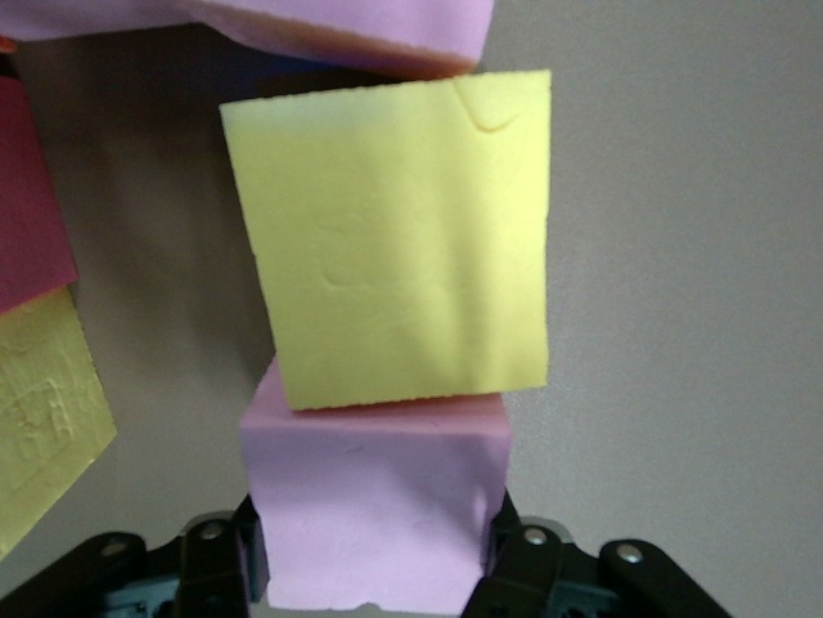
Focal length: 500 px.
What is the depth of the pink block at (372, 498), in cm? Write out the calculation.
True size ≈ 5.8 cm
Edge pixels: (250, 480), (493, 516)
Apparent size = √((493 - 250)² + (516 - 480)²) = 246 px
Depth = focal length · true size / apparent size = 500 · 5.8 / 246 = 11.8 cm
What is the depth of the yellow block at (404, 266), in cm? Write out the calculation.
True size ≈ 6.2 cm
Edge pixels: (384, 86), (419, 397)
Apparent size = √((419 - 384)² + (397 - 86)²) = 313 px
Depth = focal length · true size / apparent size = 500 · 6.2 / 313 = 9.9 cm
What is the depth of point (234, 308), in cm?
16.2
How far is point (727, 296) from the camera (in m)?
0.162
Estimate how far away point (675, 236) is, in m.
0.155
